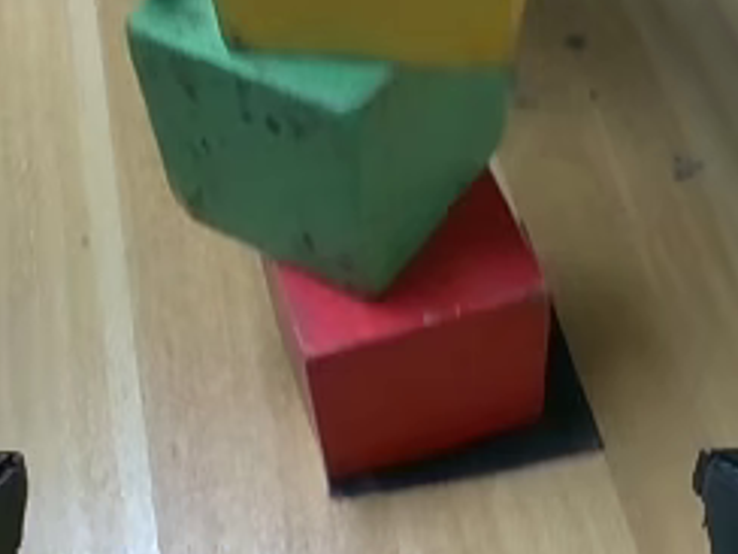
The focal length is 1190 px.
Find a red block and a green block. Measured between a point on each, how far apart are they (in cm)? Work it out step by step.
Red block: pixel (415, 331), depth ≈ 17.3 cm
Green block: pixel (316, 131), depth ≈ 14.7 cm
Gap in the image plane ≈ 2.7 cm
Depth gap = 17.3 - 14.7 = 2.6 cm
Straight-line distance = sqrt(gap in the image plane^2 + depth gap^2) = sqrt(2.7^2 + 2.6^2) = 3.7 cm
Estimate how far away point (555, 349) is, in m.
0.210
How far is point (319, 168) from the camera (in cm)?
15.3
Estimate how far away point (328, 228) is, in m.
0.162
